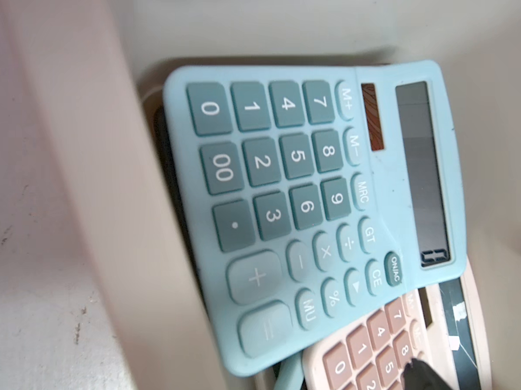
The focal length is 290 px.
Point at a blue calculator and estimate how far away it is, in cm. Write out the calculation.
Pixel: (315, 156)
Endpoints: (298, 67), (345, 325)
Size in the image = sqrt((345 - 298)**2 + (325 - 67)**2) = 262 px
Actual size ~ 11.0 cm
Distance from the camera = focal length * actual size / size in the image = 290 * 11.0 / 262 = 12.2 cm
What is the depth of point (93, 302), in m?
0.16
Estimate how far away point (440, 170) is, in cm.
17.1
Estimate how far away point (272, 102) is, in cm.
12.0
